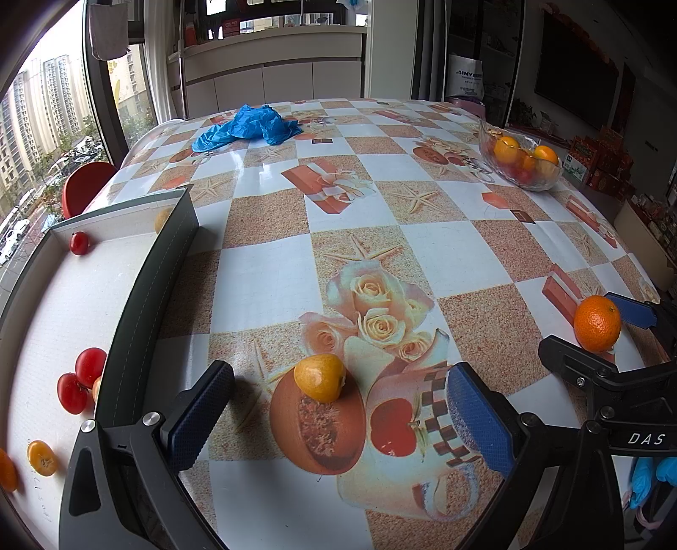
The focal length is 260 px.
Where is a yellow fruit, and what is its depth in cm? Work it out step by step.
Pixel: (318, 375)
Opposite edges: (298, 386), (346, 371)
Apparent span = sqrt((346 - 298)^2 + (386 - 371)^2) = 50 px
Physical span ≈ 2.0 cm
Distance = focal length * physical span / apparent span = 260 * 2.0 / 50 = 10.4 cm
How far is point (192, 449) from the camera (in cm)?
6.2
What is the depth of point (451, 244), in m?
0.17
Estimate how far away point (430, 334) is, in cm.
12.8
